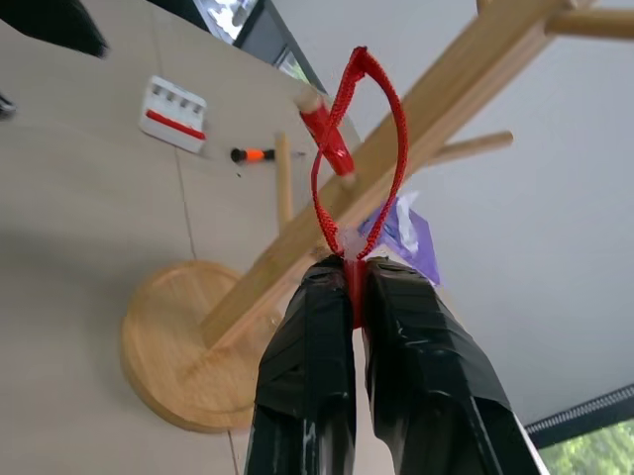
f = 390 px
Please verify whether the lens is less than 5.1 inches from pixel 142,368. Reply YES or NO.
NO

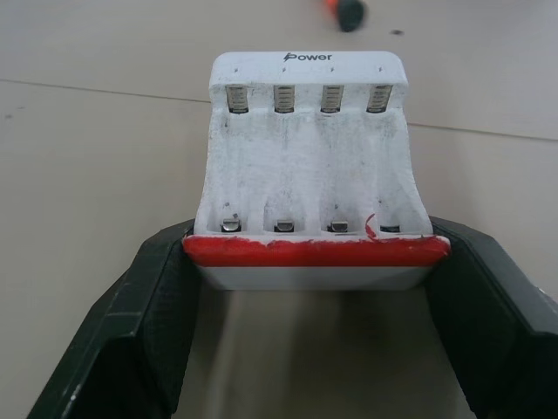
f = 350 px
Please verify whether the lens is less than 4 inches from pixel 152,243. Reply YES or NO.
YES

